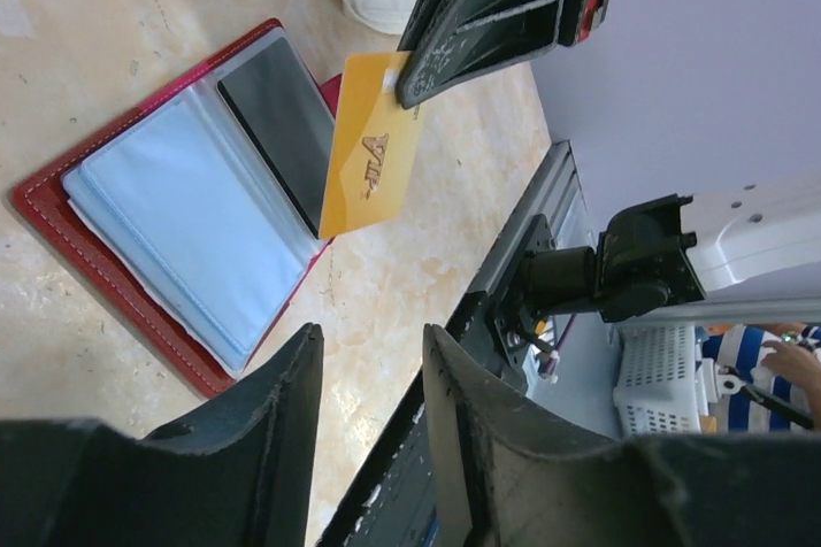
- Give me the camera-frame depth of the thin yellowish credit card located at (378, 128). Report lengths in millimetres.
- 217 mm
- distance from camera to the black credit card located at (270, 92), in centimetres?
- 22.9 cm
